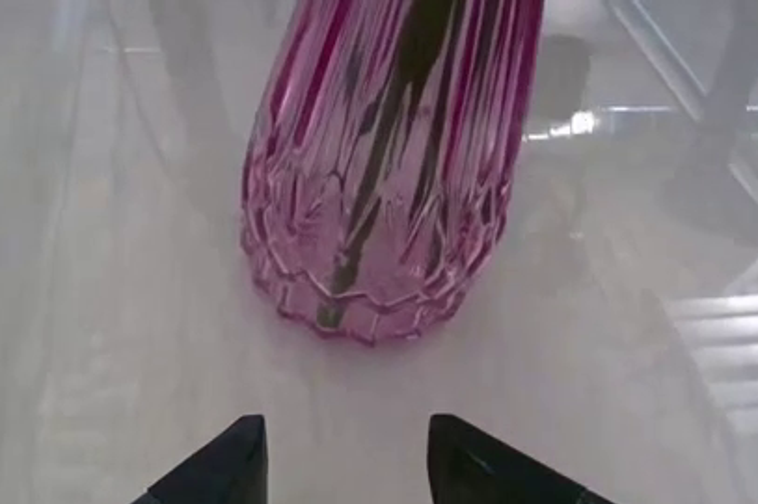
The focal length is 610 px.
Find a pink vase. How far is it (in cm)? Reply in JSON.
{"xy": [388, 123], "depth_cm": 12.3}
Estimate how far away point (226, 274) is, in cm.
18.1
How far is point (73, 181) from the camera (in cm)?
19.6
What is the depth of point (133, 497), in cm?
14.3
